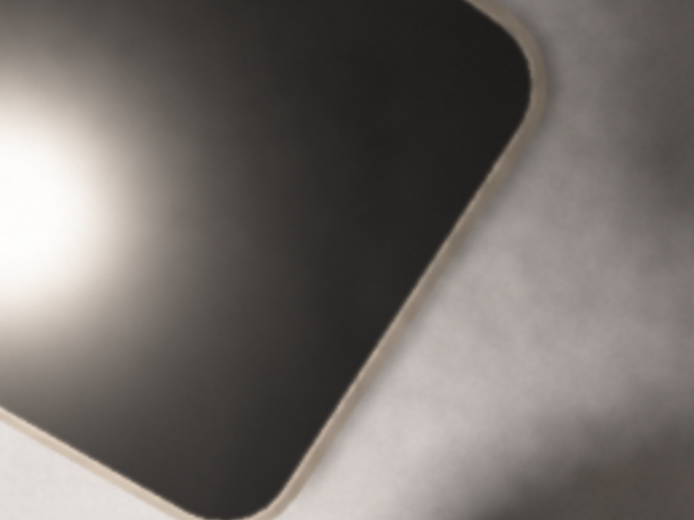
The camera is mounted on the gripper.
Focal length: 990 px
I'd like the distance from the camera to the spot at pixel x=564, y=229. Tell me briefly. 11.8 centimetres from the camera.
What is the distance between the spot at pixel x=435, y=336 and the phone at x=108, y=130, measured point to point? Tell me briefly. Looks like 4.4 centimetres.
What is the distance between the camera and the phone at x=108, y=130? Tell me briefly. The camera is 10.8 centimetres from the phone at x=108, y=130.
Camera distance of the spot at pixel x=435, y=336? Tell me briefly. Approximately 11.9 centimetres.
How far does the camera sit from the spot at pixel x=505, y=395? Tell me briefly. The spot at pixel x=505, y=395 sits about 12.0 centimetres away.
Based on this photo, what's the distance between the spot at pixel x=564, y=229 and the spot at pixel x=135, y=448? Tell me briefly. approx 5.6 centimetres
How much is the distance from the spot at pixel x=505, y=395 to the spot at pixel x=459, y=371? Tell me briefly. That's roughly 0.6 centimetres.
